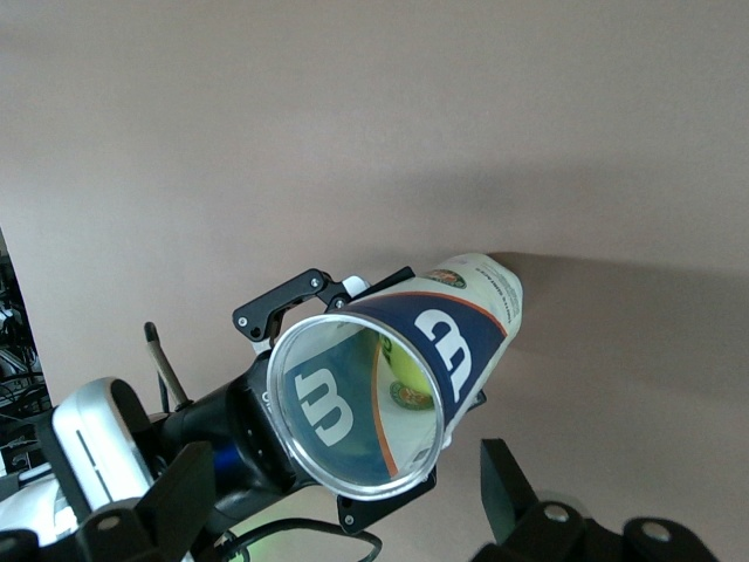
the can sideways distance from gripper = Right by 11 mm.
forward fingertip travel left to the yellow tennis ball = 69 mm.
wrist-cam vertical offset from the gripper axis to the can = Up by 4 mm.
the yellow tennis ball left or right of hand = Right.
